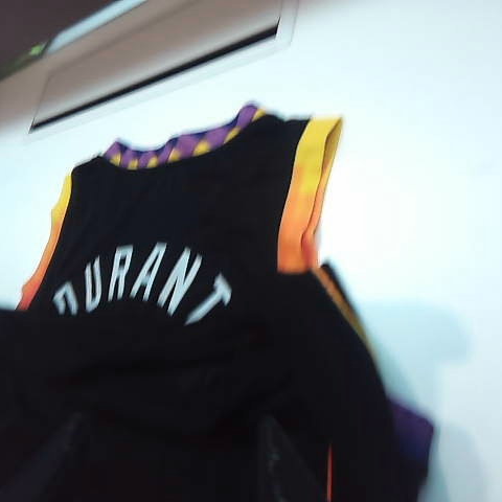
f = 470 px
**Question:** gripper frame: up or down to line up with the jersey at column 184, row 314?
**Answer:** down

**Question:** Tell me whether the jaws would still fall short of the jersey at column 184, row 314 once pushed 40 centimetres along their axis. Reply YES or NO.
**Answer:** NO

